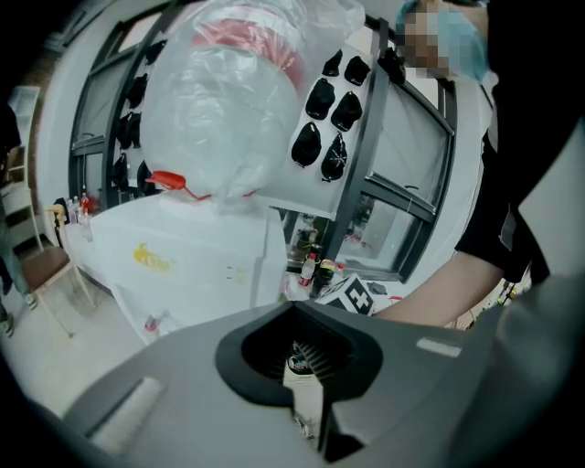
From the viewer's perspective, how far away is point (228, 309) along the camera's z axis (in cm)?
14.5

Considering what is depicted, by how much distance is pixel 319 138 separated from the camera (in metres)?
0.651

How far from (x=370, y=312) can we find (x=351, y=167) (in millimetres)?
748

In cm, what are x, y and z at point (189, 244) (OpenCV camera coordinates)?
(-9.8, 1.0, 11.4)

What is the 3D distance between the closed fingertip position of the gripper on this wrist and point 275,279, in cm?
4.4

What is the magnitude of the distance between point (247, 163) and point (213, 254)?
0.394ft

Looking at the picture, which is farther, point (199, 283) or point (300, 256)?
point (300, 256)

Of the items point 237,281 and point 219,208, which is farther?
point 219,208

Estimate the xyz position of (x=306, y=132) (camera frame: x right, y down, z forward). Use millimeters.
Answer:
(73, -534, 630)

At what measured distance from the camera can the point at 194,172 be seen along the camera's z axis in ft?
0.448

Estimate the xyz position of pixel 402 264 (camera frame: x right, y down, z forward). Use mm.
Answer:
(1051, 292, 1101)

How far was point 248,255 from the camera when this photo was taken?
12.9cm

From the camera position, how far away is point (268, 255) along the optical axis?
0.470 feet

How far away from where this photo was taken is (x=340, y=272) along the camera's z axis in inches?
27.58

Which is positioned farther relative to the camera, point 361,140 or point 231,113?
point 361,140

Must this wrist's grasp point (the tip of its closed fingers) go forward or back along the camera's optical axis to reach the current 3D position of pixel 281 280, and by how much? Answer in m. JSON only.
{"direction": "forward", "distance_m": 0.039}

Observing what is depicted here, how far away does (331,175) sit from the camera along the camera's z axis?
72.3 cm

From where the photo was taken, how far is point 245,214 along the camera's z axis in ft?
0.695

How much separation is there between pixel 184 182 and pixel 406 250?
5.042ft

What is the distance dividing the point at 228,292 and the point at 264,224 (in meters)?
0.108

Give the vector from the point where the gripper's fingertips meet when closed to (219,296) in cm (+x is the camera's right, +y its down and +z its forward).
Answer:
(-8.9, 1.6, 2.6)

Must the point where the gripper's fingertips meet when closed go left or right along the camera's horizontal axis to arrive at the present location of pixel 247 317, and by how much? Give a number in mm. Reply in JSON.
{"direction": "left", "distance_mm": 37}

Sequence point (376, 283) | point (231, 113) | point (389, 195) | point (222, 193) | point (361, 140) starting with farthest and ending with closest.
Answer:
point (376, 283) → point (389, 195) → point (361, 140) → point (222, 193) → point (231, 113)

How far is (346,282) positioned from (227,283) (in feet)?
0.528

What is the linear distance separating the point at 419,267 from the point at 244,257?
59.05 inches

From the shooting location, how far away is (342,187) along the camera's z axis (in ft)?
2.519

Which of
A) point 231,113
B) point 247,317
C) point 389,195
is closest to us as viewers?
point 247,317
